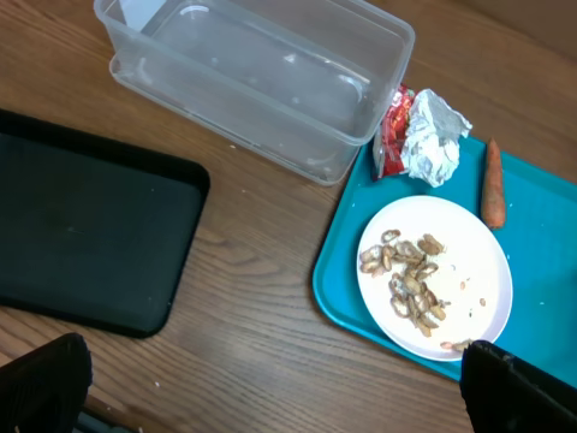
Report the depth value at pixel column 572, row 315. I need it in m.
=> 0.477 m
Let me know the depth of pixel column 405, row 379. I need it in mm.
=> 415 mm
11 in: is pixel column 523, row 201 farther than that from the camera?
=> yes
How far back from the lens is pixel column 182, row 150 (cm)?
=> 45.5 cm
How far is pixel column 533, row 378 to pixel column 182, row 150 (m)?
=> 0.431 m
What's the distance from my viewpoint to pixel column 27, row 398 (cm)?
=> 7.1 cm
